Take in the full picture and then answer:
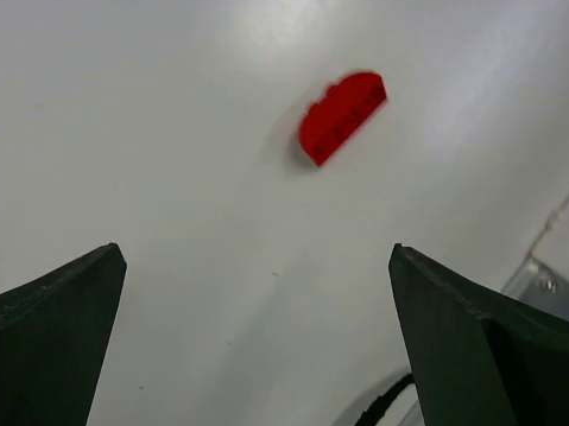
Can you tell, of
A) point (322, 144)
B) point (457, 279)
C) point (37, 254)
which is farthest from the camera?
point (37, 254)

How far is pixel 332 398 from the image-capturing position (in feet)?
1.139

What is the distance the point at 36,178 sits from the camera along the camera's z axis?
0.307 metres

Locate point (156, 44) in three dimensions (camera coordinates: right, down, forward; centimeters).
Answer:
(-8.4, -11.0, 29.8)

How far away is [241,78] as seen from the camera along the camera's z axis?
305mm

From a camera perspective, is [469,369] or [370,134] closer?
[469,369]

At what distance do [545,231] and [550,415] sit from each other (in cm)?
30.9

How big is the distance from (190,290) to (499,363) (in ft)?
0.879

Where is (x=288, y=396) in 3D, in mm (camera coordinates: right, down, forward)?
(3, 135, 345)

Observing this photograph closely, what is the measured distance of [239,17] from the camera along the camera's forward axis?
299mm

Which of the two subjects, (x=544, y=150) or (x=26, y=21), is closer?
(x=26, y=21)

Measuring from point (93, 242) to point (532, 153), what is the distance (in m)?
0.312

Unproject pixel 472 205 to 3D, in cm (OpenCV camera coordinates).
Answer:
(13.3, -0.5, 33.0)

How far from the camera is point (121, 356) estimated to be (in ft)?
1.087

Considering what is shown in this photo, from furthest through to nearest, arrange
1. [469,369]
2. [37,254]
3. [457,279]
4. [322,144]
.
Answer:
[37,254]
[322,144]
[457,279]
[469,369]

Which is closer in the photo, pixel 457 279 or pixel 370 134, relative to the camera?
pixel 457 279

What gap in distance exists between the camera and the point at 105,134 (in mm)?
305

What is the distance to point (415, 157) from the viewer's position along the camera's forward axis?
32.2 centimetres

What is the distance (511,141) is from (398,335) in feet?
0.522

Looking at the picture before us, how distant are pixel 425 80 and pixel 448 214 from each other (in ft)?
0.310

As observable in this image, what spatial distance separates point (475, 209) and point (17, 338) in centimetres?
30.6

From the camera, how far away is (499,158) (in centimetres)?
32.6

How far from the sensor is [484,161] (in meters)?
0.326
